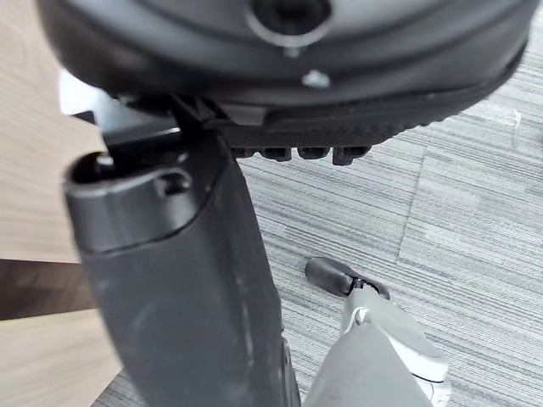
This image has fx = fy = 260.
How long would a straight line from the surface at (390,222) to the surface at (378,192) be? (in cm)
Approx. 8.3 cm
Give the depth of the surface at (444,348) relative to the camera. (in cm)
Approx. 56.2 cm
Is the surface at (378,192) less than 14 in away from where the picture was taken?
No
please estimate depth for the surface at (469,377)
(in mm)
Approx. 544 mm
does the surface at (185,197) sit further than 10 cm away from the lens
No
